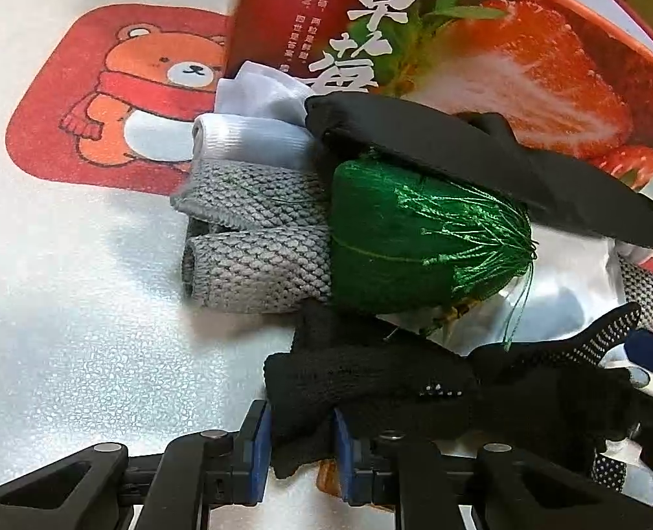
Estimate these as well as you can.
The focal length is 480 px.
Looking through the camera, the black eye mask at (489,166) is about 6 inches away.
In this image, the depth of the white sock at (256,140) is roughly 7 inches.
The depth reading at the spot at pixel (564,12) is 7 inches.
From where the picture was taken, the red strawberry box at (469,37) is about 8 inches away.
